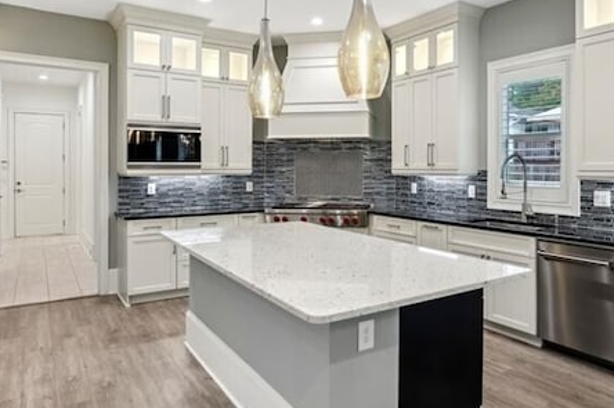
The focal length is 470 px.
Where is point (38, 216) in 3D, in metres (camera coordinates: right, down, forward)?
(-4.89, 0.20, 9.23)

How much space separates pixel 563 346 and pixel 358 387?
203 centimetres

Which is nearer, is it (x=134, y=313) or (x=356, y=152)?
(x=134, y=313)

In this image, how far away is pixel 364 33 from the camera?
6.85ft

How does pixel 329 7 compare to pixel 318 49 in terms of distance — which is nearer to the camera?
pixel 329 7

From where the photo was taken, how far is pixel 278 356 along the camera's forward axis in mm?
2342

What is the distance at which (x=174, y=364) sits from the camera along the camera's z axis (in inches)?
132

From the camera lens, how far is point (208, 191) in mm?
5557

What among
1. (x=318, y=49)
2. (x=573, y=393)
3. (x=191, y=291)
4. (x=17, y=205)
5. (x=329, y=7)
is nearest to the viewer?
(x=573, y=393)

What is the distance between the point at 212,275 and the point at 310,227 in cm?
81

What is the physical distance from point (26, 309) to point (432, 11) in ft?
15.4

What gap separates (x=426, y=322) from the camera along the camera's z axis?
2.20 metres

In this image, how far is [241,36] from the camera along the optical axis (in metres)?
5.31

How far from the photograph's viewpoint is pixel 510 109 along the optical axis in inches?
159

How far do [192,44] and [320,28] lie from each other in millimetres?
1345

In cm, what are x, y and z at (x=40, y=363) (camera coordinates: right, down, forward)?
(-177, 106, 345)

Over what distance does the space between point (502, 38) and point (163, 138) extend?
3359 millimetres

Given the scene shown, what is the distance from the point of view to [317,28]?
199 inches

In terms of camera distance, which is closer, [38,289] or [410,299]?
[410,299]

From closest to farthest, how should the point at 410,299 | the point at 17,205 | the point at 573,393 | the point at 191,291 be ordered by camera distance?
the point at 410,299 < the point at 573,393 < the point at 191,291 < the point at 17,205

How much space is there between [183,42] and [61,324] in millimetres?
2853

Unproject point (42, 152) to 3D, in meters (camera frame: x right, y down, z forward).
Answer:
(-4.82, -0.96, 9.14)

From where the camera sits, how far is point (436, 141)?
14.6ft
